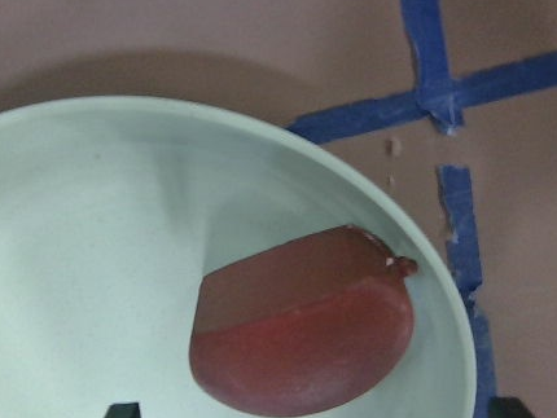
Relative to the camera, the bun near (299, 339) sits at a depth of 15.2 centimetres.
Pixel (84, 401) lies at a distance from the bun near (299, 339) of about 10.0 centimetres.
In this photo, of pixel (84, 401) and pixel (180, 141), the one closer to the camera is pixel (180, 141).
Measured from the camera, pixel (511, 150) is 17.8 centimetres away.
The camera sees pixel (188, 214) at a depth of 18.0 centimetres.
In camera coordinates, pixel (204, 317) has a depth of 16.9 centimetres.
Pixel (184, 122) is at a depth of 15.4 centimetres.
